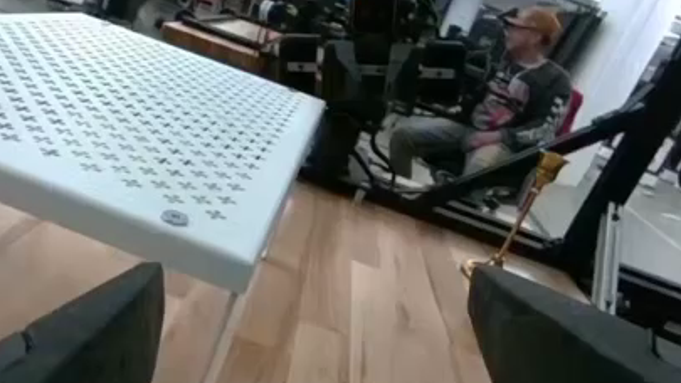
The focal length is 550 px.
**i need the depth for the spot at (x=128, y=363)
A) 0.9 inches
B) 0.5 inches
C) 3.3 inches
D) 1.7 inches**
C

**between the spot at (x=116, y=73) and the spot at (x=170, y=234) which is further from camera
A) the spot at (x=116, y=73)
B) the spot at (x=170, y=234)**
A

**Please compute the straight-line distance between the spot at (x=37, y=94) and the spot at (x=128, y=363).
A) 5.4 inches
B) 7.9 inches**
B

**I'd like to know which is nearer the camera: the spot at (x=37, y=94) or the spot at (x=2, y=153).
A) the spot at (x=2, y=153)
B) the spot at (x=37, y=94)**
A

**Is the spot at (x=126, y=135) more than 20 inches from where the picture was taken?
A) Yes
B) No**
B

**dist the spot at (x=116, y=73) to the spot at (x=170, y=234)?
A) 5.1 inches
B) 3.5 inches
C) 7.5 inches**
C

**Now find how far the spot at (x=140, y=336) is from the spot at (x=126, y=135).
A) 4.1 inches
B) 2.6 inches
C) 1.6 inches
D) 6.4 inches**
D

